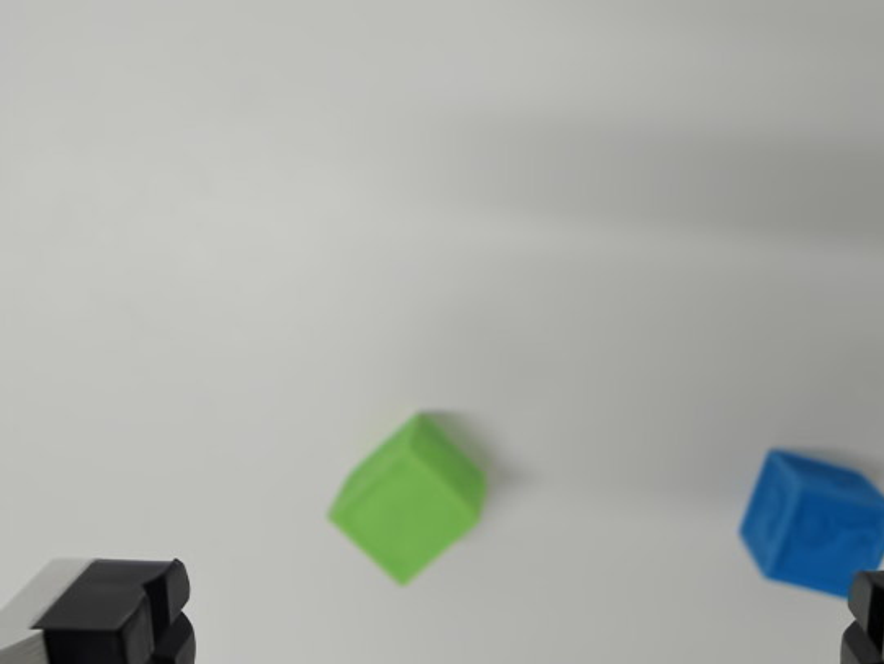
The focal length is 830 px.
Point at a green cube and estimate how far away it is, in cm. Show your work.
Position in the image: (409, 496)
Opposite edges: (359, 547), (464, 451)
Size in pixels = √((464 - 359)² + (547 - 451)²) = 142 px
Actual size ≈ 7.6 cm
Distance = focal length × actual size / size in pixels = 830 × 7.6 / 142 = 44.4 cm
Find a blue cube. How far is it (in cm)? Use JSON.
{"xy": [816, 520], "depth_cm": 41.5}
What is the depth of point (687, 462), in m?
0.462
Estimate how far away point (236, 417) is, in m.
0.452
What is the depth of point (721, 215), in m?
0.430
